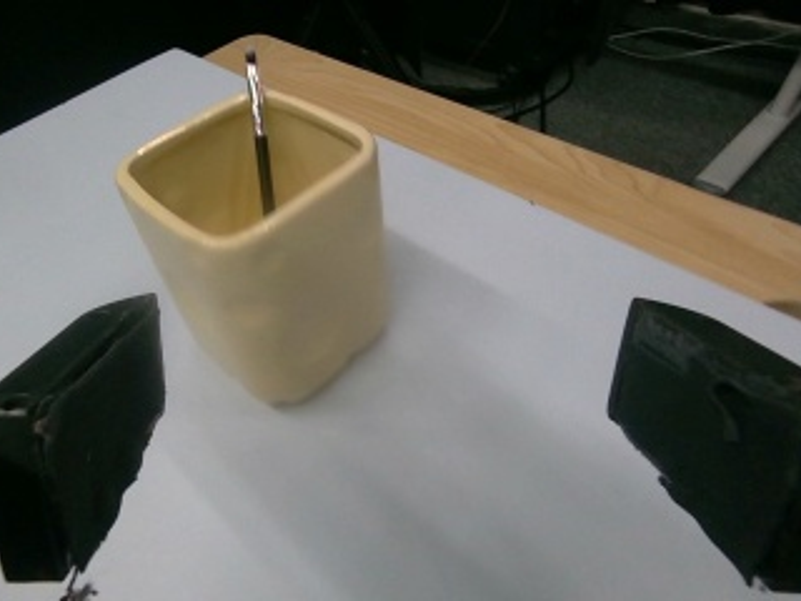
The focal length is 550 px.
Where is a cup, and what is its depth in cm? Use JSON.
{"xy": [276, 281], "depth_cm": 19.5}
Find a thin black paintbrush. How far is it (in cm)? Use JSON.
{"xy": [269, 184], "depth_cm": 24.7}
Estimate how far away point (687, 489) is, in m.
0.08
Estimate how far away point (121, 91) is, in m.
0.49
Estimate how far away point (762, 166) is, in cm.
123.7
